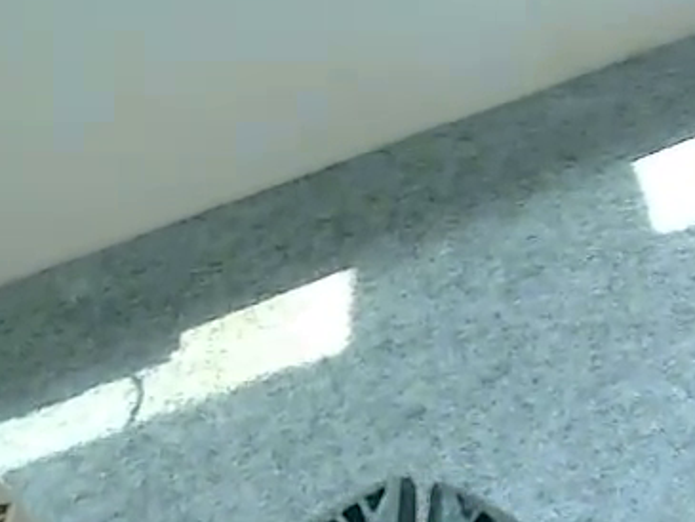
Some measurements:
Roughly how far is the spot at (311,80) from the spot at (195,467) in the actual scene?
roughly 221 mm
Range to the spot at (99,307)?
roughly 422 mm
What depth would a depth sensor at the camera report for the spot at (271,416)?
roughly 320 mm
